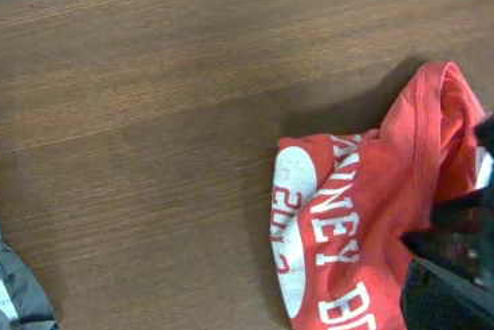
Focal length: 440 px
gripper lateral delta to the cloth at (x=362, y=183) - Right by 5.6 inches
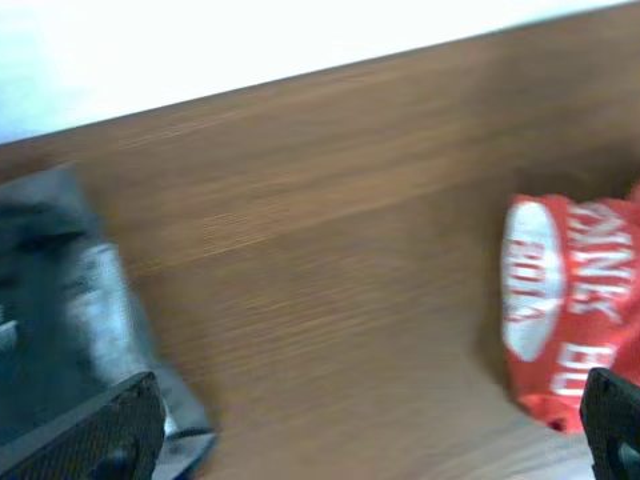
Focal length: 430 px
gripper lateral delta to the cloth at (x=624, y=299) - Right by 8.1 inches
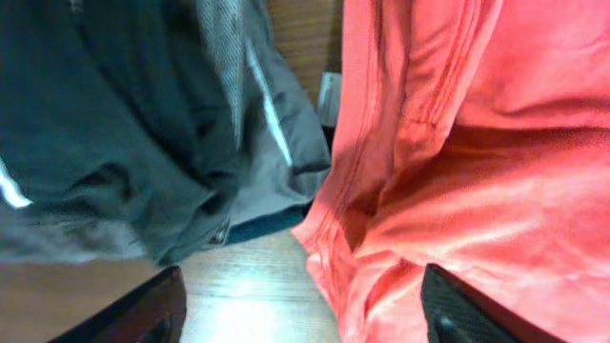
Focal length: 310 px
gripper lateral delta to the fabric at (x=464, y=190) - Right by 3.2 inches
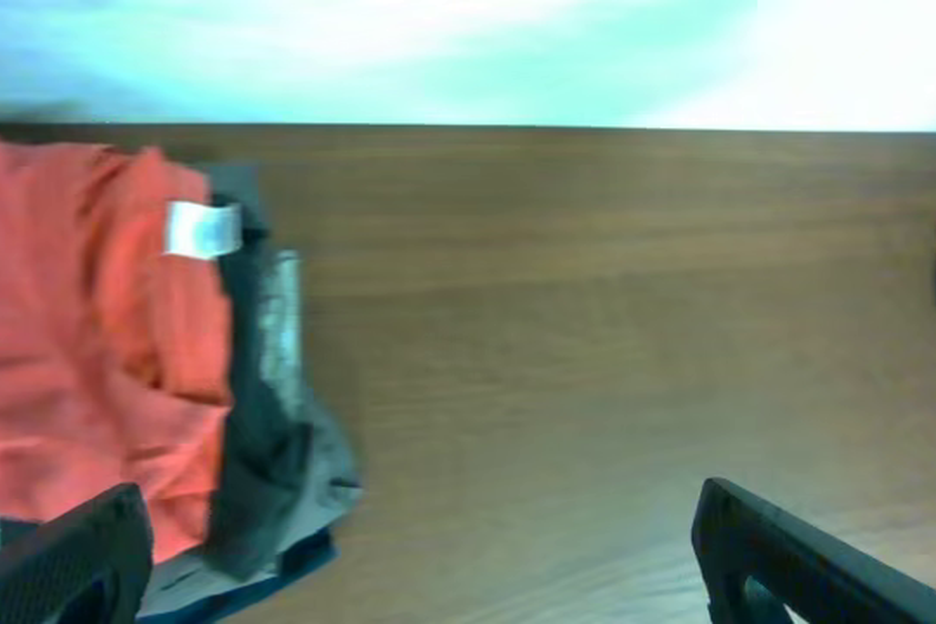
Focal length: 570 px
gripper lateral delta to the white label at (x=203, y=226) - Left by 4.8 inches
